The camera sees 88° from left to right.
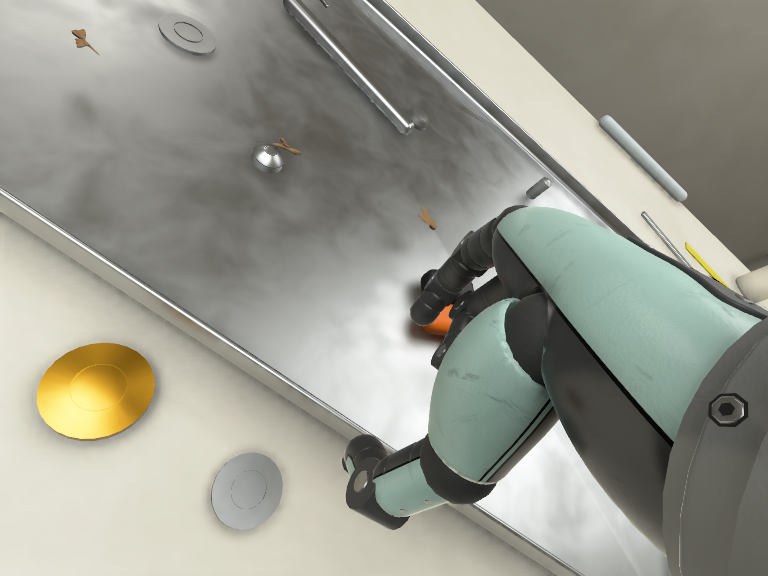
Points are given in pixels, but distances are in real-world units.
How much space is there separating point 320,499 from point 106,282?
0.208 metres

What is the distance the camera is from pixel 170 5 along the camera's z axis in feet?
1.331

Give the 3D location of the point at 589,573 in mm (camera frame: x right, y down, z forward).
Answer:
(186, 259, 361)

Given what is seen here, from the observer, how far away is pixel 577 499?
39.3 cm

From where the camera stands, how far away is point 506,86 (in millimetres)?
801

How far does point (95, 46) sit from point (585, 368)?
44.6 cm

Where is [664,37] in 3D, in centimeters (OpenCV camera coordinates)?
(120.3, -107.4, 170.7)

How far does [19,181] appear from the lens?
26.2 centimetres

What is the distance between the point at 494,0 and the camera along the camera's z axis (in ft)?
6.011

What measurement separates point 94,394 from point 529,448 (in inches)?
9.47

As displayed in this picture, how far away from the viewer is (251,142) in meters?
0.380

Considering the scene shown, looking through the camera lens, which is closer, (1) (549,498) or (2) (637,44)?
(1) (549,498)

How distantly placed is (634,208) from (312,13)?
75.8 centimetres

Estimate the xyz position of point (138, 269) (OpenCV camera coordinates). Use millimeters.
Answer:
(-170, -13, 276)

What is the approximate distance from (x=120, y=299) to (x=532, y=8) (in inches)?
85.33

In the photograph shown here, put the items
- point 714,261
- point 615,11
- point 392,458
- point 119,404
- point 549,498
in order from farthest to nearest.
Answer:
point 615,11 > point 714,261 > point 549,498 > point 119,404 > point 392,458

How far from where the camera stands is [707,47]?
167.9cm

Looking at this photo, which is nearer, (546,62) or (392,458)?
(392,458)

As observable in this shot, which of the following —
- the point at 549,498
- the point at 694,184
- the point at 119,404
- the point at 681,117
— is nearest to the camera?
the point at 119,404

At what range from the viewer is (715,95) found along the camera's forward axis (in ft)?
5.831

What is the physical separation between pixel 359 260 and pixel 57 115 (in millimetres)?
257

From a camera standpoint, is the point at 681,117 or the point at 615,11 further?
the point at 681,117

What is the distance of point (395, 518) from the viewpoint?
126 mm
